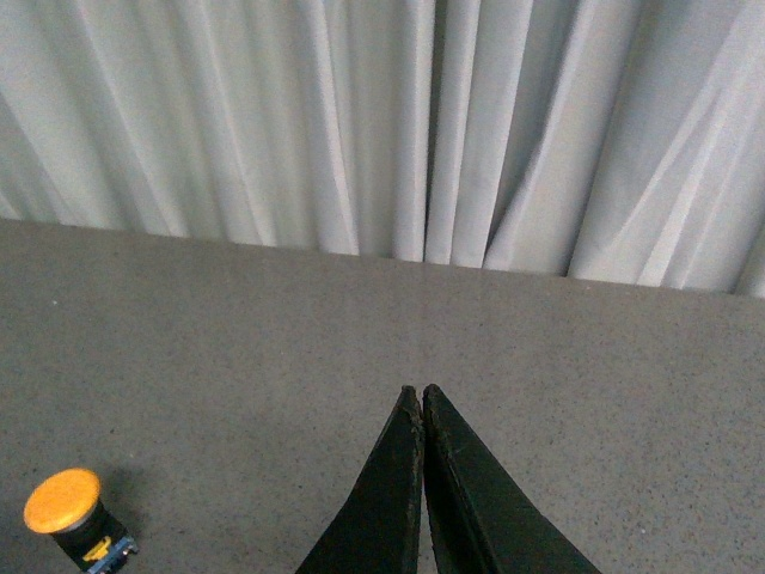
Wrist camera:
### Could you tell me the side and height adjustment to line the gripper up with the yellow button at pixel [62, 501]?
184 mm left and 159 mm down

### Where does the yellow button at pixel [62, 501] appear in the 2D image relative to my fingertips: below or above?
below

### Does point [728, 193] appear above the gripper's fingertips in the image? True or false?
true

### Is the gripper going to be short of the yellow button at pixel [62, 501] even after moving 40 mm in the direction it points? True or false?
true

